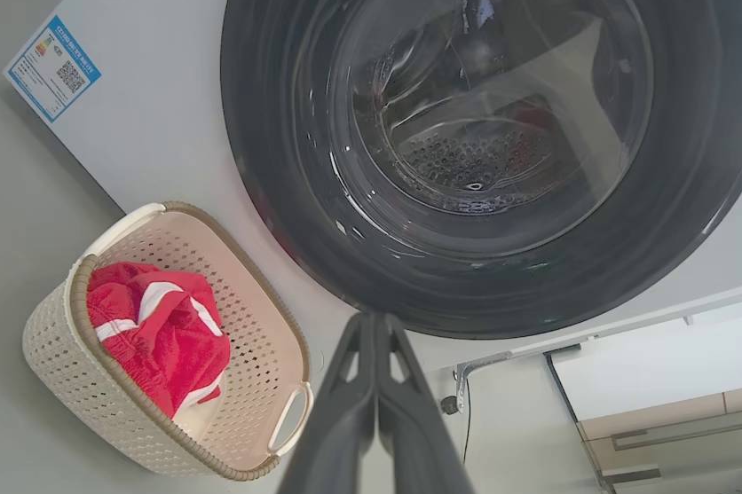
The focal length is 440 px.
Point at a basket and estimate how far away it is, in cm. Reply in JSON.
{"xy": [218, 438], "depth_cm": 47.9}
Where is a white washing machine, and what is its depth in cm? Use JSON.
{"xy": [399, 97], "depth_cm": 42.3}
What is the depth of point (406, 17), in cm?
38.3
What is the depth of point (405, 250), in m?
0.46
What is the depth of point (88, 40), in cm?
40.1
